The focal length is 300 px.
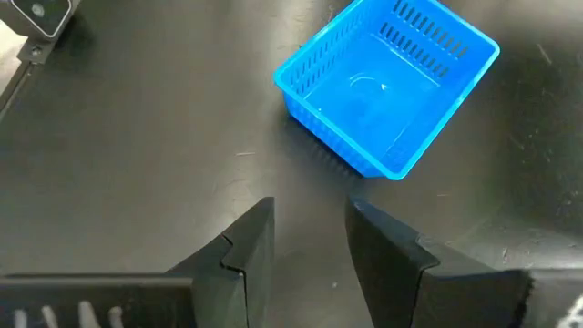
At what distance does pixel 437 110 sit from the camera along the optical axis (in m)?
0.23

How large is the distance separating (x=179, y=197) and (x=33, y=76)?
0.559 ft

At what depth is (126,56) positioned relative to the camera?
0.27 m

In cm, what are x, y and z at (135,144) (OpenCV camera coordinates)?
(-12.6, -1.6, 24.3)

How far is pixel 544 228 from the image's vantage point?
0.25 m

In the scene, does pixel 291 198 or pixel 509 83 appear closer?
pixel 291 198

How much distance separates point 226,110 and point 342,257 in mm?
155

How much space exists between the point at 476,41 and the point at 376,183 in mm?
139

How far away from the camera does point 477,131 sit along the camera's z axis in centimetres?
27.5

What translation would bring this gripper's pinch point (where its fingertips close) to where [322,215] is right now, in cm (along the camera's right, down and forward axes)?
(1.5, 2.2, 12.7)

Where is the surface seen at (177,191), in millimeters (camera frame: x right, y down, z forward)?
(-88, 22, 233)

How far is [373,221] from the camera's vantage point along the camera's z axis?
84 millimetres

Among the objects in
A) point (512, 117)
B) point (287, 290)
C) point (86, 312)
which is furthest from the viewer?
point (512, 117)

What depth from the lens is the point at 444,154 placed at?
0.27 metres

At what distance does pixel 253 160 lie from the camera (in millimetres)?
247

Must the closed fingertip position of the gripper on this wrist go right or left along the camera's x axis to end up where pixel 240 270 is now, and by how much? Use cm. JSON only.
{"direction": "left", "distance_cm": 2.0}

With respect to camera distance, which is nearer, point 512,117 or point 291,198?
point 291,198

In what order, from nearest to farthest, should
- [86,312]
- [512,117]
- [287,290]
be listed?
[86,312], [287,290], [512,117]

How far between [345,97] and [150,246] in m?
0.20

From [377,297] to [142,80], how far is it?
0.26 metres

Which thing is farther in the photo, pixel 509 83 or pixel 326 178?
pixel 509 83

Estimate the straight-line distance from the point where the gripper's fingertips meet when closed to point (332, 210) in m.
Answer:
0.13

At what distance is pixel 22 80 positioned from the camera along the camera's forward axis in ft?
0.83

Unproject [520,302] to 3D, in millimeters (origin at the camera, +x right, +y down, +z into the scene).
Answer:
(31, 18, 39)

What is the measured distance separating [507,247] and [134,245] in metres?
0.29

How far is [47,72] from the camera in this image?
257 mm

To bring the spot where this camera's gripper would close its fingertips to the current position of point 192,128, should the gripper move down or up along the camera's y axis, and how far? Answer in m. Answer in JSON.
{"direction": "up", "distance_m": 0.049}
